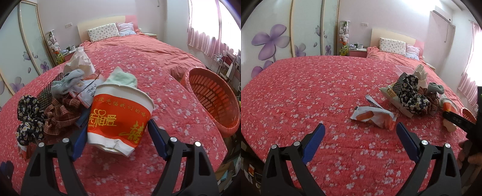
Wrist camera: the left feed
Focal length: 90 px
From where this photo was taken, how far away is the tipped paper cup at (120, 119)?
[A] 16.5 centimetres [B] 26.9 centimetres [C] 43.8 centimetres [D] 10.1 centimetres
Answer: [D]
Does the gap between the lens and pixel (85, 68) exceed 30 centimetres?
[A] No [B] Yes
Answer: [A]
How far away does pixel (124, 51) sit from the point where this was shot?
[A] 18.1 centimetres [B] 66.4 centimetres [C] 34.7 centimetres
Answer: [C]
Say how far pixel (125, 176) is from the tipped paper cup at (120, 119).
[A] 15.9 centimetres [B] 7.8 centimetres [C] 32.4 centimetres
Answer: [B]
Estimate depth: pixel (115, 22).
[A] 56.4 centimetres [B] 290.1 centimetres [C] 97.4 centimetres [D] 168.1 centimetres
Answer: [D]
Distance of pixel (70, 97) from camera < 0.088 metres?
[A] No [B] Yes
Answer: [A]
